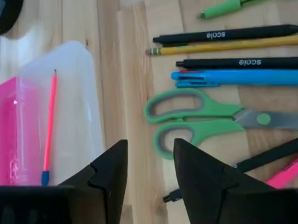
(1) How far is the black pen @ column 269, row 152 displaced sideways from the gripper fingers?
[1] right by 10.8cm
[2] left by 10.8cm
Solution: 1
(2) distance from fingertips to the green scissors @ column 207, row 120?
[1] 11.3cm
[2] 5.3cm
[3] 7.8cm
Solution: 1
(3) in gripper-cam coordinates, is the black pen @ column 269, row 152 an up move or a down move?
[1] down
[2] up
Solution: 1
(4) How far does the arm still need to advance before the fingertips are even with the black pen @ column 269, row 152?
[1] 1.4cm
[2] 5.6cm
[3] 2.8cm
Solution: 2
